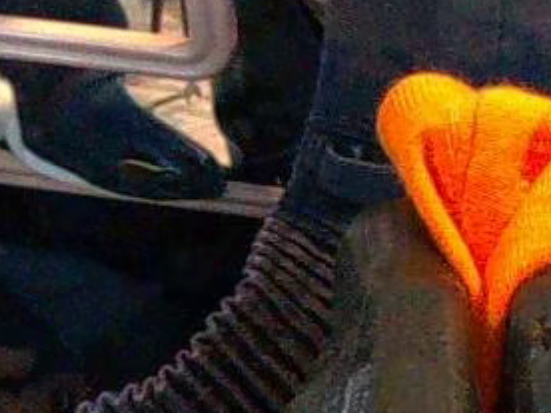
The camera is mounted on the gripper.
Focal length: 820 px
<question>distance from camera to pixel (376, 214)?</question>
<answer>8.6 cm</answer>
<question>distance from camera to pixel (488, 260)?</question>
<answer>7.7 cm</answer>
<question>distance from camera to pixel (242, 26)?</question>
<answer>17.5 cm</answer>
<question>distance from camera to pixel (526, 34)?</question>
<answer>13.4 cm</answer>
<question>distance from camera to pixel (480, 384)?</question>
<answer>7.2 cm</answer>
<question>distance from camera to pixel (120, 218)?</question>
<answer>21.3 cm</answer>
